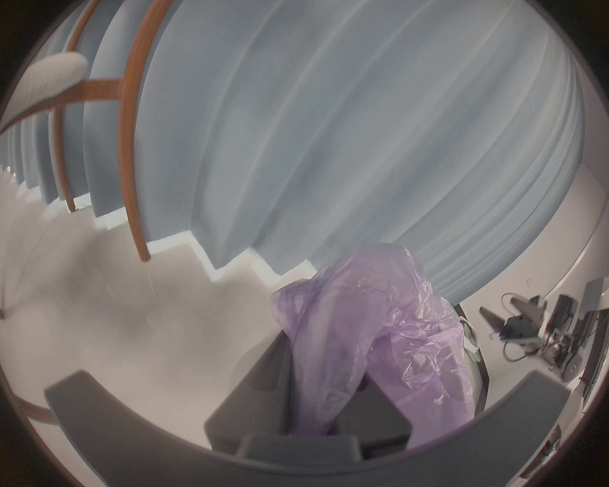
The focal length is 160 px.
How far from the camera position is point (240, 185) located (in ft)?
0.849

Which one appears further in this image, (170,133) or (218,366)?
(218,366)

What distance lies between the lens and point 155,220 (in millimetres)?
300

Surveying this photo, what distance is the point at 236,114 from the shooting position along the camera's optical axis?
0.708 feet

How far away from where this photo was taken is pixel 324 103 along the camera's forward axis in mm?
229

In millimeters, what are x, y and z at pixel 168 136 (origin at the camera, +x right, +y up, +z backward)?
(-235, 187, -200)

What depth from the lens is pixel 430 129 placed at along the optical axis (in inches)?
11.52

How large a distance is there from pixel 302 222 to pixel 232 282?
262 millimetres

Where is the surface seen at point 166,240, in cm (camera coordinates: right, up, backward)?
(-38.0, 1.0, -37.0)

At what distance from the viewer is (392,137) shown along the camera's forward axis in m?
0.233

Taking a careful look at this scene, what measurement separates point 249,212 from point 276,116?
0.194 meters

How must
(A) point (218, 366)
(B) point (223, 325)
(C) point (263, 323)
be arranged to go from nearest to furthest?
(A) point (218, 366) < (B) point (223, 325) < (C) point (263, 323)

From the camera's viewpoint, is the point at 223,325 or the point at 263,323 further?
the point at 263,323

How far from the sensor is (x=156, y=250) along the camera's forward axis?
34.8cm

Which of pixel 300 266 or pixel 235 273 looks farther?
pixel 300 266

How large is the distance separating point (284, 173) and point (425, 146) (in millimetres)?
359

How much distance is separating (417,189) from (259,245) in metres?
0.467

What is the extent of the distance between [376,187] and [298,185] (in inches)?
8.64

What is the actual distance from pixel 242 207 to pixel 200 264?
0.252 meters

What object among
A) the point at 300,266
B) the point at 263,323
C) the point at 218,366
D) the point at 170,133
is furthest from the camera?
the point at 300,266

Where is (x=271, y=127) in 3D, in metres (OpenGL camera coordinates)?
(-0.044, 0.162, -0.196)

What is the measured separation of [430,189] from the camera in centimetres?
33.3

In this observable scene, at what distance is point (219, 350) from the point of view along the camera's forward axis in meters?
0.306
